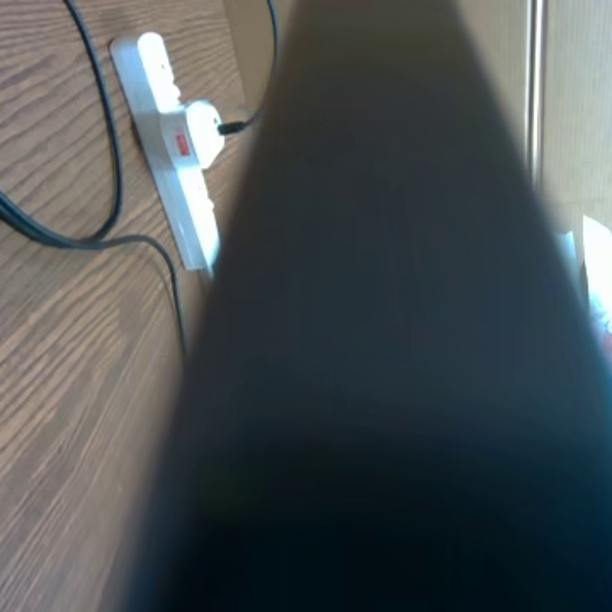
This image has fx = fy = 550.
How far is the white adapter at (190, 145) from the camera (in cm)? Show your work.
Actual size: about 6.4 cm
Edge pixels: (148, 160), (221, 135)
Size in pixels = sqrt((221 - 148)^2 + (160 - 135)^2) = 77 px
Depth = focal length * actual size / size in pixels = 550 * 6.4 / 77 = 45.7 cm
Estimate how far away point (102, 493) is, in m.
0.352
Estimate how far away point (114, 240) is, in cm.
39.8
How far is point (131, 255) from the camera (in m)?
0.422
